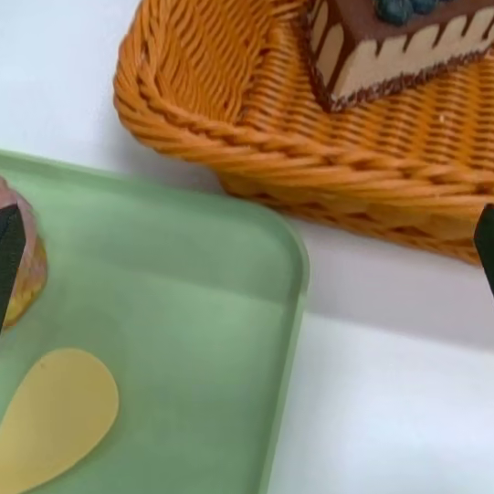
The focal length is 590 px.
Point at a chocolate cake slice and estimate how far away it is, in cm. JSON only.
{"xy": [404, 23], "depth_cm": 26.3}
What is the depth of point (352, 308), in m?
0.266
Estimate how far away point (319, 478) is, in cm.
22.9
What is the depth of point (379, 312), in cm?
26.4
